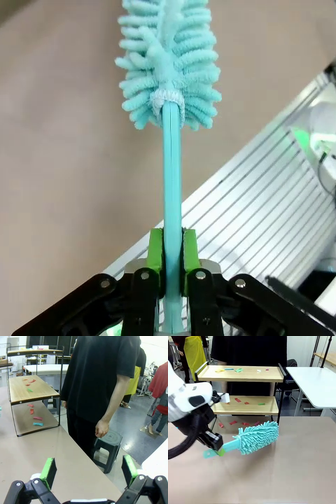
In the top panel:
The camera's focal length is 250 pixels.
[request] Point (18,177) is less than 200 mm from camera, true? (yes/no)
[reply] no
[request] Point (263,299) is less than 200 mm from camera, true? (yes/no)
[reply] yes
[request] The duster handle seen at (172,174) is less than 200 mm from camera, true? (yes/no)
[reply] yes
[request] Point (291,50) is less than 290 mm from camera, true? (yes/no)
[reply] no
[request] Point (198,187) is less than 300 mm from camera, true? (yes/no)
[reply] no
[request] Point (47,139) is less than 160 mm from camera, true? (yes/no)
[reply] no
